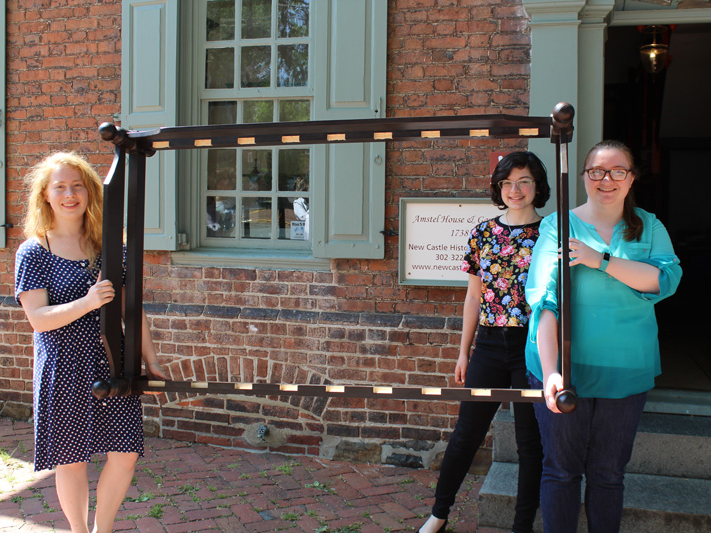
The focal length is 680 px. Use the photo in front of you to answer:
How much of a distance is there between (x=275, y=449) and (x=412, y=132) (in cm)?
317

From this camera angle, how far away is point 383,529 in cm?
342

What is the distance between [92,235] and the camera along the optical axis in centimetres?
281

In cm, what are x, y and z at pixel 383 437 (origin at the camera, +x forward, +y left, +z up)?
(437, -18, -110)

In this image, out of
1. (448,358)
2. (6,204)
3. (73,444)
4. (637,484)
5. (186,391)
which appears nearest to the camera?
(186,391)

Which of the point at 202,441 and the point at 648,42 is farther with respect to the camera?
the point at 648,42

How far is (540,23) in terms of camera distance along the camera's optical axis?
12.9ft

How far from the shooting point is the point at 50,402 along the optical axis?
2.67 meters

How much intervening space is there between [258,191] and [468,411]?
2.45 metres

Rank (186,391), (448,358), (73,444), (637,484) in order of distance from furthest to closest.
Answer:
(448,358) > (637,484) > (73,444) > (186,391)

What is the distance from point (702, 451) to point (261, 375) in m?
2.65

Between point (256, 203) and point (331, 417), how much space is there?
1.58m

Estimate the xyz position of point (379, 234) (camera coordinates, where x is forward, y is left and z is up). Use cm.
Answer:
(428, -15, 20)

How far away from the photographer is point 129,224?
86.3 inches

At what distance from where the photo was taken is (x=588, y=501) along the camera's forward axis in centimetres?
245

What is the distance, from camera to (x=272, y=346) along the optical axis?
453 cm

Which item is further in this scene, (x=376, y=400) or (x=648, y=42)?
(x=648, y=42)

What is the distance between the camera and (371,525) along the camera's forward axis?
347cm

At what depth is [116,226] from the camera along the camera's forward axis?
2.16 metres

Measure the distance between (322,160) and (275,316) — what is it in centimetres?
107

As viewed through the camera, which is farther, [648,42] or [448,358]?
[648,42]

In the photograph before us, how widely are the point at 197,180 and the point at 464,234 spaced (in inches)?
77.7

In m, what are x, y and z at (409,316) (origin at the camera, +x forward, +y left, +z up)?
(4.28, -0.34, -0.31)
